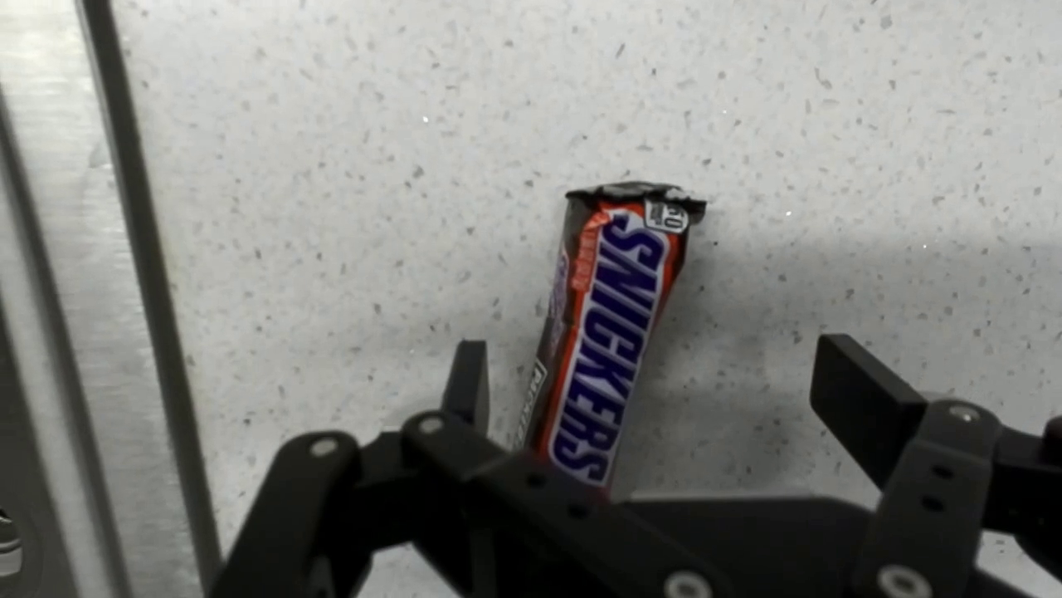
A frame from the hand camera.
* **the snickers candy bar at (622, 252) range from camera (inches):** 6.1
